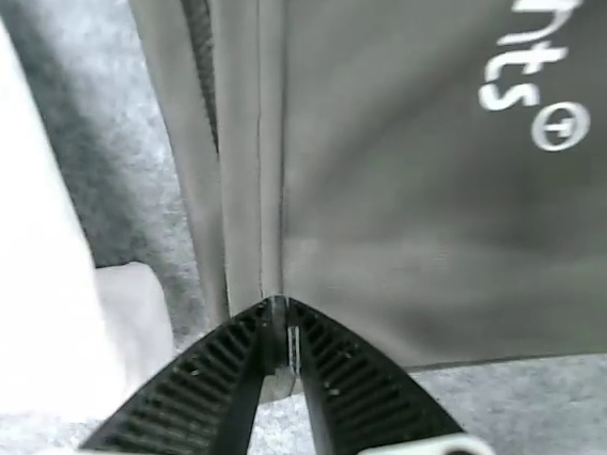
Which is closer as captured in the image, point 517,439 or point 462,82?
point 462,82

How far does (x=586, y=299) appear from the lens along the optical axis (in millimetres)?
164

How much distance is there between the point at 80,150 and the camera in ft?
0.455

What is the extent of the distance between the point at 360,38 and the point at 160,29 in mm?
50

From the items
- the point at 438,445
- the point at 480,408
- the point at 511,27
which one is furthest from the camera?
the point at 480,408

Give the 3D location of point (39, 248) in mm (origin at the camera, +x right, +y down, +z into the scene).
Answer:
(-67, 5, 124)

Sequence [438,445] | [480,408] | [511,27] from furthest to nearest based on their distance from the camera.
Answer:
[480,408] → [511,27] → [438,445]

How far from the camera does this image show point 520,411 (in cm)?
19.4

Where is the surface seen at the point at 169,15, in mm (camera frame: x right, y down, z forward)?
(-33, -52, 121)

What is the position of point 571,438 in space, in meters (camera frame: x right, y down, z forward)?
(0.112, 0.088, 0.203)

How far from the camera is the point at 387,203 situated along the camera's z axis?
5.79 inches

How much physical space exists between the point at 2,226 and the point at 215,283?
0.060 m

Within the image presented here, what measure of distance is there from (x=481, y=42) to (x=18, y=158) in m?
0.118

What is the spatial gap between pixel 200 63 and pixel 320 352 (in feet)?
0.260

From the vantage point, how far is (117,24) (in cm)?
12.3

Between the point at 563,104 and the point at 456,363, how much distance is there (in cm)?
9.7

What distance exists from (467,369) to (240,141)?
4.73 inches

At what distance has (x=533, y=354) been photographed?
17.9 centimetres

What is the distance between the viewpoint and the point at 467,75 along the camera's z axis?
5.08 inches

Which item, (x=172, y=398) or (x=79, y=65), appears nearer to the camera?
(x=172, y=398)

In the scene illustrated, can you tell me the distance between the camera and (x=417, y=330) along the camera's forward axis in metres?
0.169

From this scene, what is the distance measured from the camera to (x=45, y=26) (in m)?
0.123
